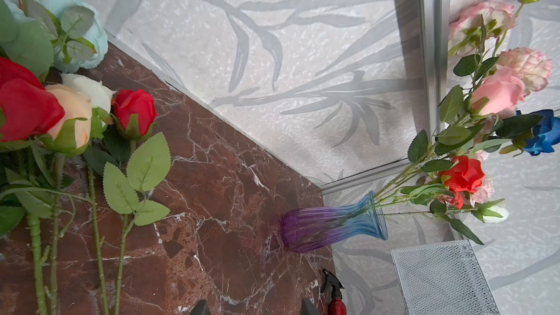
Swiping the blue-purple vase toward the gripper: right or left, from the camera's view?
left

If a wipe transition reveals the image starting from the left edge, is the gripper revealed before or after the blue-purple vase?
before

